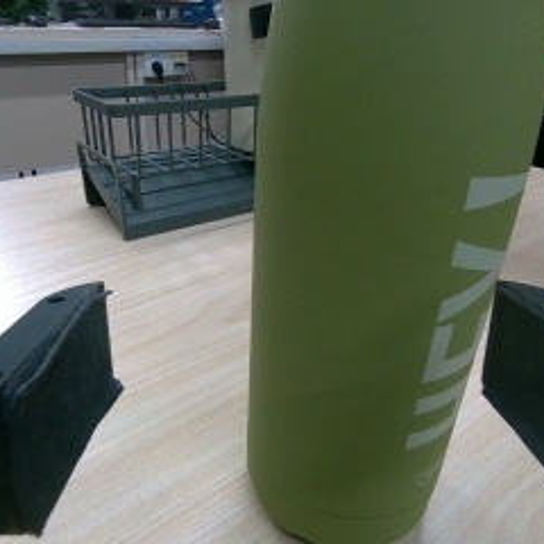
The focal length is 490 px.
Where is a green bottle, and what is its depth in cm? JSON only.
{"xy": [406, 82], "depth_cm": 9.4}
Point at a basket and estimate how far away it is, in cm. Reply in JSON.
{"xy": [166, 166], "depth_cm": 45.8}
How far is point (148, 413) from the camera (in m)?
0.221
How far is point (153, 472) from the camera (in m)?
0.193
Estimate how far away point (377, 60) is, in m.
0.094
